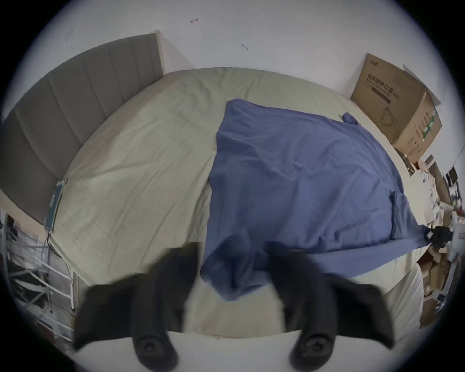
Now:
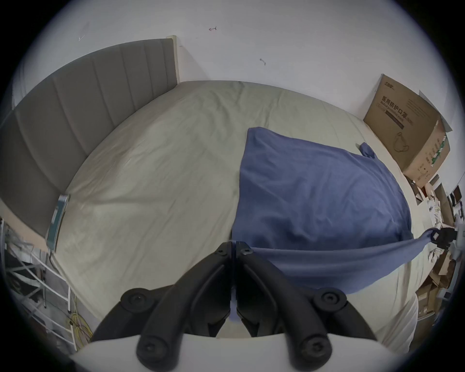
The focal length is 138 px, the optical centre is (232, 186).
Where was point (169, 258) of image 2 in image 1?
[152, 206]
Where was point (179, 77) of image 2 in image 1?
[164, 69]
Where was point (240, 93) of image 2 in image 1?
[223, 76]
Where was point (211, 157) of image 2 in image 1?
[192, 125]
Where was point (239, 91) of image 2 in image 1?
[222, 75]
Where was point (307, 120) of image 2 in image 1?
[287, 94]
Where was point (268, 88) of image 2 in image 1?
[250, 71]
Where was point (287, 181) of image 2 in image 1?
[262, 138]
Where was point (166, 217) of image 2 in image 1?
[151, 173]
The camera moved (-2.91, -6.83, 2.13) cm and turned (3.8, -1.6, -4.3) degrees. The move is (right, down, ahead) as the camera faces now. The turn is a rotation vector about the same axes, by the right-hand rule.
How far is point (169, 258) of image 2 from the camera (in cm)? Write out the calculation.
Same point in image 1: (152, 206)
Lens distortion: too large to triangulate
Estimated depth ≈ 16.7 cm
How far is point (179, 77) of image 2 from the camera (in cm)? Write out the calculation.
Same point in image 1: (164, 69)
Lens distortion: too large to triangulate
Estimated depth ≈ 75.7 cm
